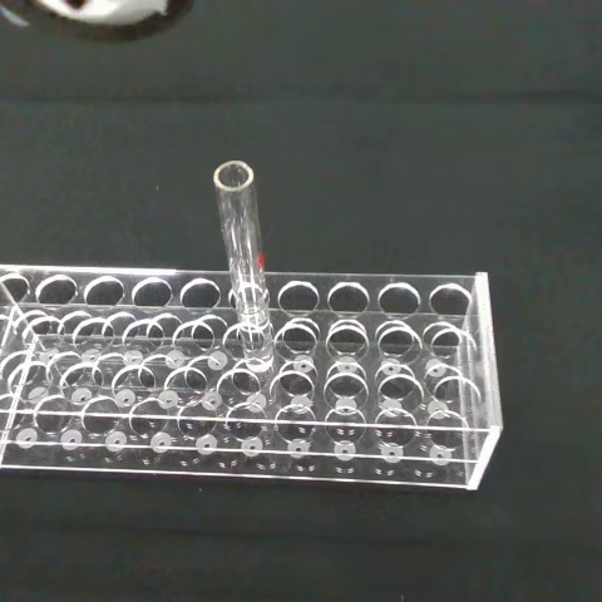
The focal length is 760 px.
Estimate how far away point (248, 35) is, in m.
0.589
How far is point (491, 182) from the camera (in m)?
0.493
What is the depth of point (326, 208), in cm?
48.8
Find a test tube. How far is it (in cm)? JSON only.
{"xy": [233, 178], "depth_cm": 31.3}
